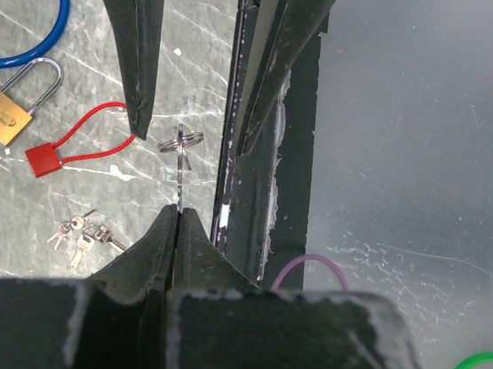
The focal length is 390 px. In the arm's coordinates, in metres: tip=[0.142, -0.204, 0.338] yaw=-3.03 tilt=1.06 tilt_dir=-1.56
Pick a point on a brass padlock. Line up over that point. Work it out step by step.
Brass padlock: pixel (3, 113)
Spot straight below the gripper: (146, 227)
Error right in the image ≈ -0.169 m
Error up in the image ≈ 0.128 m
Image right, in the arm's axes = (cos(yaw), sin(yaw)) = (cos(-3.03), sin(-3.03)) = (-0.994, -0.111)
Image up, in the arm's axes = (-sin(yaw), cos(yaw)) = (0.111, -0.994)
Move = error right * image right + error up * image up = -0.169 * (-0.994, -0.111) + 0.128 * (0.111, -0.994) = (0.182, -0.108) m
New position = tip + move = (0.142, -0.204) + (0.182, -0.108) = (0.324, -0.312) m
Length of the move = sqrt(0.182^2 + (-0.108)^2) = 0.212 m
Lined up already (within 0.02 m)? 0.212 >= 0.02, so no
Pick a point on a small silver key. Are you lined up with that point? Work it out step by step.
Small silver key: pixel (178, 176)
Spot straight below the gripper: (146, 227)
Error right in the image ≈ 0.036 m
Error up in the image ≈ 0.062 m
Image right, in the arm's axes = (cos(yaw), sin(yaw)) = (cos(-3.03), sin(-3.03)) = (-0.994, -0.111)
Image up, in the arm's axes = (-sin(yaw), cos(yaw)) = (0.111, -0.994)
Move = error right * image right + error up * image up = 0.036 * (-0.994, -0.111) + 0.062 * (0.111, -0.994) = (-0.029, -0.066) m
New position = tip + move = (0.142, -0.204) + (-0.029, -0.066) = (0.113, -0.270) m
Length of the move = sqrt((-0.029)^2 + (-0.066)^2) = 0.072 m
Lined up (within 0.02 m)? 0.072 >= 0.02, so no
